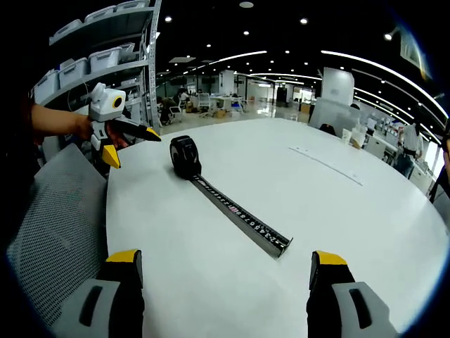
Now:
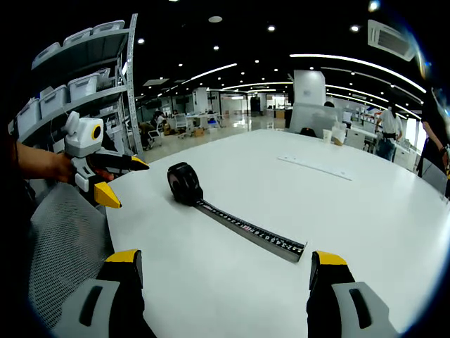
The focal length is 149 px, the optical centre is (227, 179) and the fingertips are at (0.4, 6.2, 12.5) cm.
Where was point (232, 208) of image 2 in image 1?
[226, 188]
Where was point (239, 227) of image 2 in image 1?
[227, 207]
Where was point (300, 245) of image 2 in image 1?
[284, 240]
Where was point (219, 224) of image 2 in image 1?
[208, 201]
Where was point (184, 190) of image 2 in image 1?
[182, 162]
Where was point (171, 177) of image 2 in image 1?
[172, 149]
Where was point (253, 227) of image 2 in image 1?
[241, 209]
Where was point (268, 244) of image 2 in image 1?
[251, 231]
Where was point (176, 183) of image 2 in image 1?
[176, 155]
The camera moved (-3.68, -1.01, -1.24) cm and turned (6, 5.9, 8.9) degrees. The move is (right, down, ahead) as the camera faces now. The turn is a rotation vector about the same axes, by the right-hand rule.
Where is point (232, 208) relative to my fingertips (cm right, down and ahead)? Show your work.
In image 1: (226, 188)
Lens distortion: small
Without the rotation = (226, 188) rotated by (-6, -5.9, -8.9) degrees = (213, 205)
Shift in x = 213 - 232 = -19 px
Pixels from centre = 213 - 227 = -14 px
Depth = (focal length * move right - pixels from centre * move ahead) / shift = (149 * (-3.68) - (-14) * (-1.24)) / (-19) = (-548.32 - 17.36) / (-19) = -565.68 / (-19) = 29.8 cm
Right of the camera ≈ 1.1 cm
Down from the camera ≈ 5.9 cm
Offset = (right, down, depth) - fingertips = (1.1, 5.9, 29.8) - (0.4, 6.2, 12.5) = (0.7, -0.3, 17.3) cm
Between the fingers? no
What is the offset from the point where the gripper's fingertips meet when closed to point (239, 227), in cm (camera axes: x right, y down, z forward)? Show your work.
In image 1: (227, 207)
Lens distortion: small
Without the rotation = (227, 207) rotated by (-6, -5.9, -8.9) degrees = (217, 224)
Shift in x = 217 - 239 = -22 px
Pixels from centre = 217 - 227 = -10 px
Depth = (focal length * move right - pixels from centre * move ahead) / shift = (149 * (-3.68) - (-10) * (-1.24)) / (-22) = (-548.32 - 12.4) / (-22) = -560.72 / (-22) = 25.5 cm
Right of the camera ≈ 2.2 cm
Down from the camera ≈ 8.4 cm
Offset = (right, down, depth) - fingertips = (2.2, 8.4, 25.5) - (0.4, 6.2, 12.5) = (1.8, 2.2, 13.0) cm
Between the fingers? no
